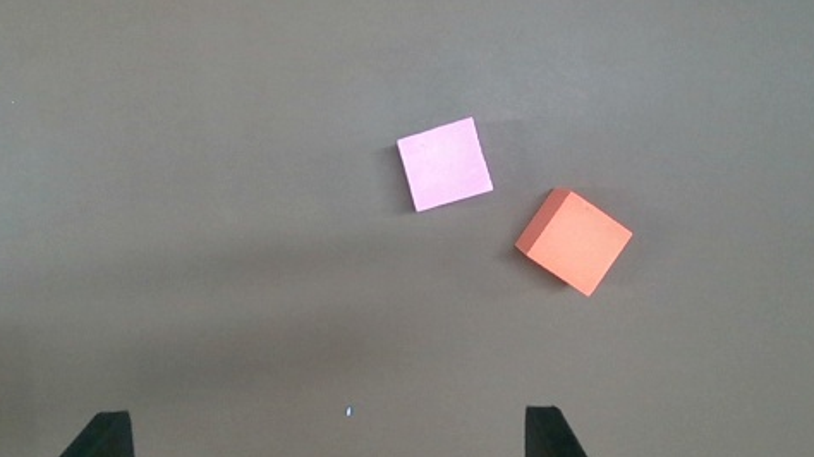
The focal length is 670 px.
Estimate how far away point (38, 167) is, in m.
0.602
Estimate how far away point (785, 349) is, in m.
0.571
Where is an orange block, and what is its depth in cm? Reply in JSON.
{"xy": [572, 239], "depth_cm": 52.2}
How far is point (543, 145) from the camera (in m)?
0.579
